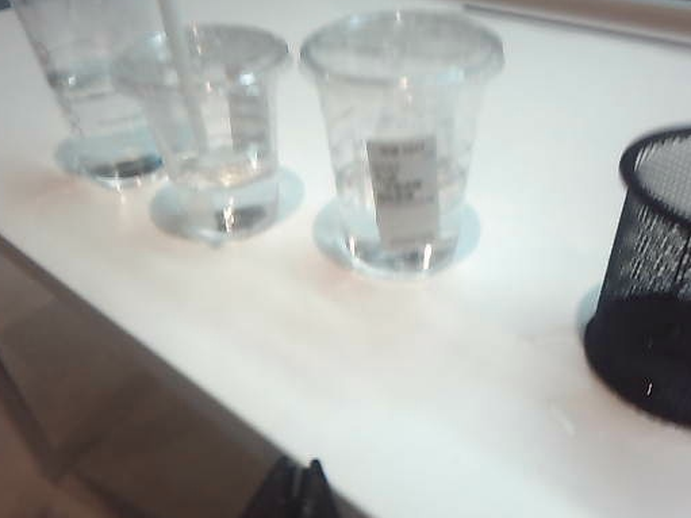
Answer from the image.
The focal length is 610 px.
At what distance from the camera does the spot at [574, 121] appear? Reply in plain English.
In this image, the depth of the spot at [574, 121] is roughly 47.6 cm.
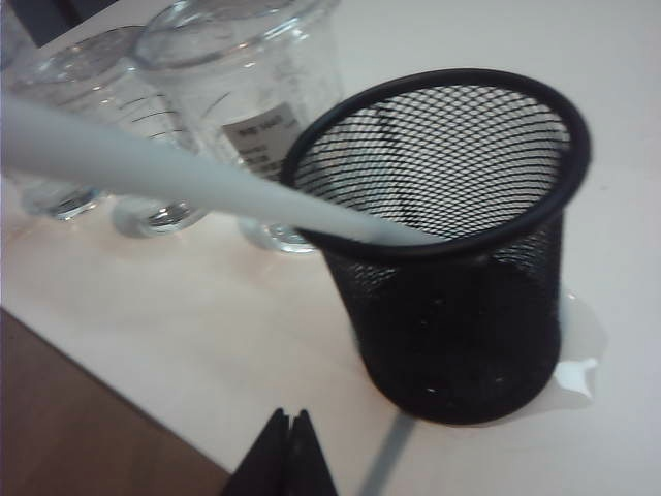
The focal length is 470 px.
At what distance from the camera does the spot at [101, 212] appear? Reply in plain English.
In this image, the depth of the spot at [101, 212] is roughly 36.1 cm.
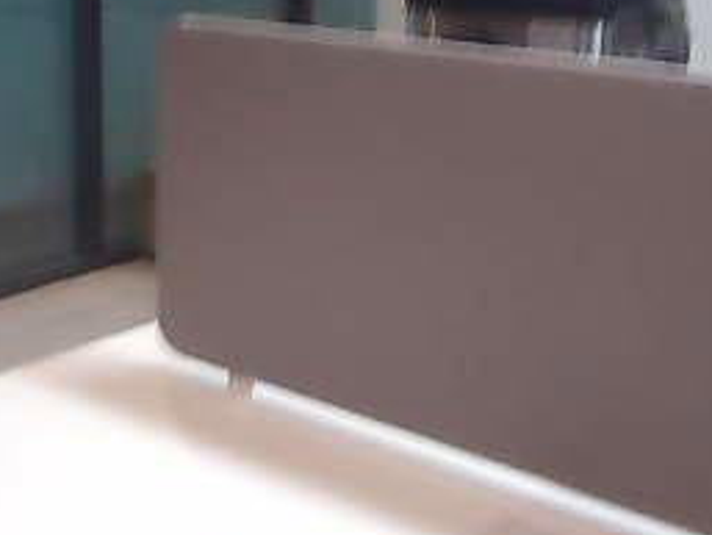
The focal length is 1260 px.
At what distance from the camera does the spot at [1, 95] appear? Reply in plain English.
In this image, the depth of the spot at [1, 95] is roughly 348.5 cm.
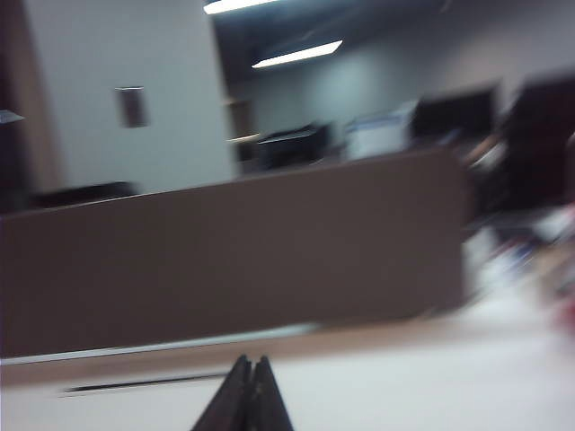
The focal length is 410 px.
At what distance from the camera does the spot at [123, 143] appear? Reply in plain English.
In this image, the depth of the spot at [123, 143] is roughly 254.2 cm.
